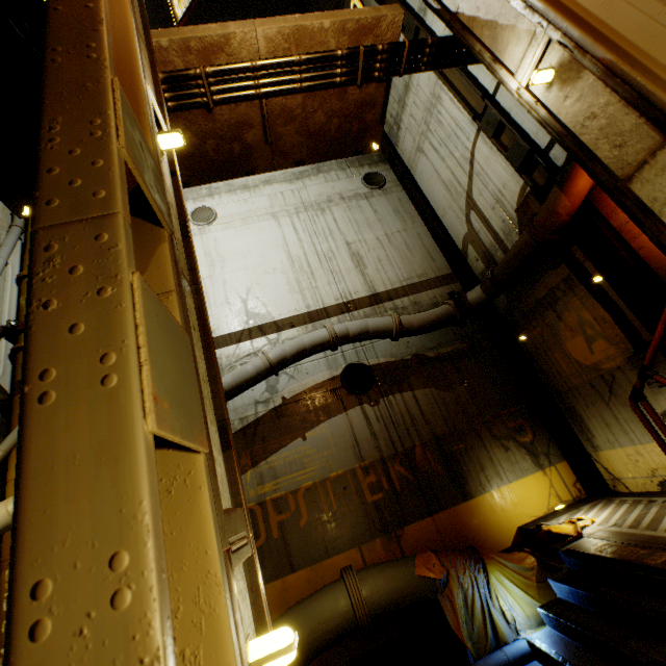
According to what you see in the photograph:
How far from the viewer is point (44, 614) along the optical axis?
60 cm

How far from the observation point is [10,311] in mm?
8422

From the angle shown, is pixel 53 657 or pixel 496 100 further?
pixel 496 100

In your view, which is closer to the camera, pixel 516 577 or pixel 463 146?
pixel 516 577

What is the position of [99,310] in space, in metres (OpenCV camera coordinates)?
(-0.61, -0.06, 0.87)

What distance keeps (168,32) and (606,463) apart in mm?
10158

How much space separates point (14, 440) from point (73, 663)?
29.5 ft

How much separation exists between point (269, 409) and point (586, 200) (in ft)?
24.2

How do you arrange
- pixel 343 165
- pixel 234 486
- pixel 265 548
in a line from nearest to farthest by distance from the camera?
pixel 234 486 < pixel 265 548 < pixel 343 165

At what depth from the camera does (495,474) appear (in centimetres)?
735

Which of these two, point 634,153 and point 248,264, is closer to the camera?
point 634,153

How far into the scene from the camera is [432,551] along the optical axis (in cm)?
589

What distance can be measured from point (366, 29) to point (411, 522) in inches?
331

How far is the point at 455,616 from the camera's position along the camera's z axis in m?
5.17

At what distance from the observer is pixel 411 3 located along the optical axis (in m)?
8.59

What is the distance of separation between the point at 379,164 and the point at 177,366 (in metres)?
12.4

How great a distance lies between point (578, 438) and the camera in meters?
7.28

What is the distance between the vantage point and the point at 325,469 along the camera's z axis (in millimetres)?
7250

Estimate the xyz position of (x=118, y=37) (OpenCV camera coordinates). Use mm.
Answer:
(-1467, -2014, 2273)

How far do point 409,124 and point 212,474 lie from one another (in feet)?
38.1

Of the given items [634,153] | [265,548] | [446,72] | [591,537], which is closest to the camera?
[634,153]

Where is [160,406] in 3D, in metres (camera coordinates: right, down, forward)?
(-0.44, 0.19, 0.85)

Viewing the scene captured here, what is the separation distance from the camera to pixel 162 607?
63cm
